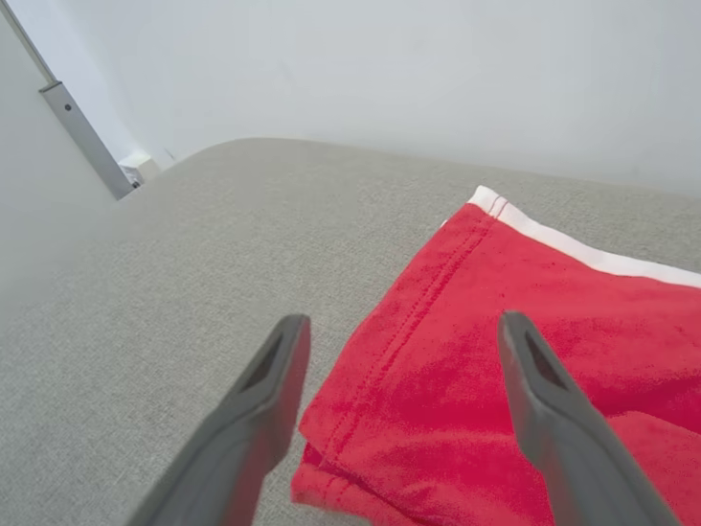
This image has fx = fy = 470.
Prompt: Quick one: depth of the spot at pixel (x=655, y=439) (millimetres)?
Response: 137

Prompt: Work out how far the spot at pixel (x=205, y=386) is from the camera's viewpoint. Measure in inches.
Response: 10.4

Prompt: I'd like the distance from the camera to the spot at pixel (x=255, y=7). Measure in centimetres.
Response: 62.4

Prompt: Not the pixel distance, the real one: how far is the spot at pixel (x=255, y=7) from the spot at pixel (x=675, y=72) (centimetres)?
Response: 48.0

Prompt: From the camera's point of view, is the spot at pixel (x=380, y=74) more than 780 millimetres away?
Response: No.

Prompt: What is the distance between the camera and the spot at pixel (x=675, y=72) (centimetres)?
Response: 36.9

